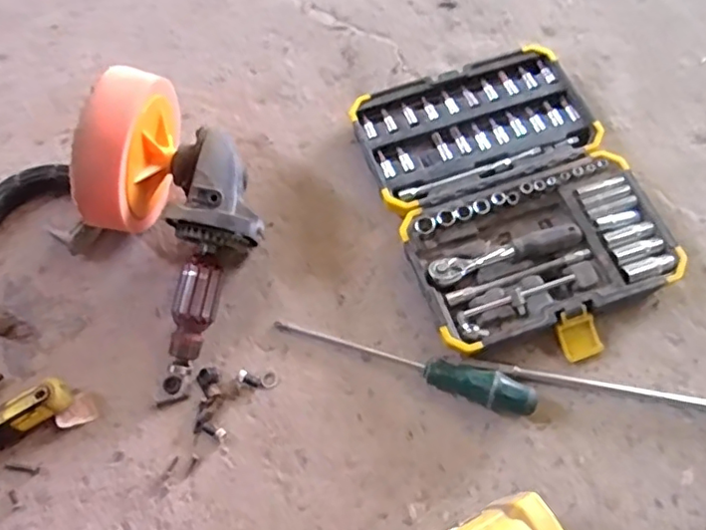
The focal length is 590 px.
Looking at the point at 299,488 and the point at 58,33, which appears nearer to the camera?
the point at 299,488

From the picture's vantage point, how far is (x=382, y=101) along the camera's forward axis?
63.8 centimetres

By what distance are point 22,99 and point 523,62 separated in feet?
1.942

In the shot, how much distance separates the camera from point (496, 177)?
586mm

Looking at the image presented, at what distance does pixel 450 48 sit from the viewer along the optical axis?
707 millimetres

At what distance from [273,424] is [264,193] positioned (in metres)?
0.248

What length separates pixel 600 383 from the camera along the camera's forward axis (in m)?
0.525

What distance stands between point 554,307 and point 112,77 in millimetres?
436

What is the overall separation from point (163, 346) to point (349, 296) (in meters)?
0.183

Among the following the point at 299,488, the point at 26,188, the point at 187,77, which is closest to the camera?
the point at 299,488

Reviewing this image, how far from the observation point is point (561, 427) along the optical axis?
20.23 inches

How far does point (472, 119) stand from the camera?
0.625 m

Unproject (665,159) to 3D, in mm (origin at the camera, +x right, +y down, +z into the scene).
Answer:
(331, -111, 621)

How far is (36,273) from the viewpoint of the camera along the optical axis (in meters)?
0.604

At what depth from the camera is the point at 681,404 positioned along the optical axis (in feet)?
1.685

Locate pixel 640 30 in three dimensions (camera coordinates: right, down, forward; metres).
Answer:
(0.342, -0.279, 0.697)

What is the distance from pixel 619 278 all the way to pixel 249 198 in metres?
0.380

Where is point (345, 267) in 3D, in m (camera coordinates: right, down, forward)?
(-0.008, 0.002, 0.585)

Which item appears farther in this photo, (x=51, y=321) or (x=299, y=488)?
(x=51, y=321)

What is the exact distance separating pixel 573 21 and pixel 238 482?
63.7 cm

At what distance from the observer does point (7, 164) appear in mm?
661

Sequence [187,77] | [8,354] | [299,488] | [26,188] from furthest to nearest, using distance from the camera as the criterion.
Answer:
[187,77], [26,188], [8,354], [299,488]

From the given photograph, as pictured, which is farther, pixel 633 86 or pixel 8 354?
pixel 633 86
